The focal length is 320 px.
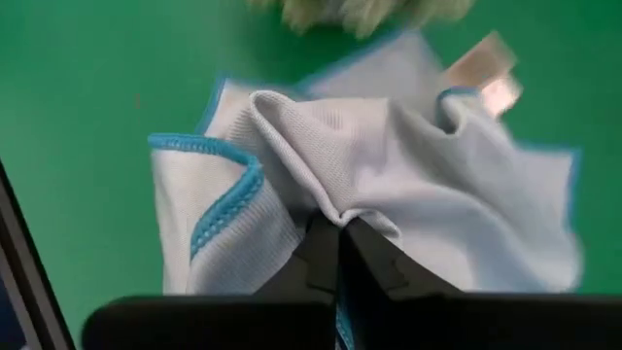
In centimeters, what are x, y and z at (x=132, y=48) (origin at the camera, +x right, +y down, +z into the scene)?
(-11.7, -8.3, 20.8)

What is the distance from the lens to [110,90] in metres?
0.206

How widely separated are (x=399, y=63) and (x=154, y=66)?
6.41 inches

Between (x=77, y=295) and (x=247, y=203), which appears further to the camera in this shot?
(x=77, y=295)

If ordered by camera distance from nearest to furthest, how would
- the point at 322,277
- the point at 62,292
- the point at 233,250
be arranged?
the point at 322,277, the point at 233,250, the point at 62,292

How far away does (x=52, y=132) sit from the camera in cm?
20.3

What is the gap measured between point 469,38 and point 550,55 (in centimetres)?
5.9

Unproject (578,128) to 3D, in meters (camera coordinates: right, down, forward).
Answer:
(0.184, -0.031, 0.214)

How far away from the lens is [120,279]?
0.648 ft

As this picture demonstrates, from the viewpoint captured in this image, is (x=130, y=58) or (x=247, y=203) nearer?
(x=247, y=203)

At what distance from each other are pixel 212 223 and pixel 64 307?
0.539 ft

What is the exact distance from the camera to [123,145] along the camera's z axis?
0.204m

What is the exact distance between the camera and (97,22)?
209mm

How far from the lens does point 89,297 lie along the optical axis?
0.196 m

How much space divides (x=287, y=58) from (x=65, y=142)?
15.4 cm

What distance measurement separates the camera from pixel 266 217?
0.106 meters

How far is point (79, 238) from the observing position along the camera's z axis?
200mm

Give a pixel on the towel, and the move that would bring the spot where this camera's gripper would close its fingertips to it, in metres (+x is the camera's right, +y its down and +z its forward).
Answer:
(335,213), offset (-0.002, -0.006, -0.008)
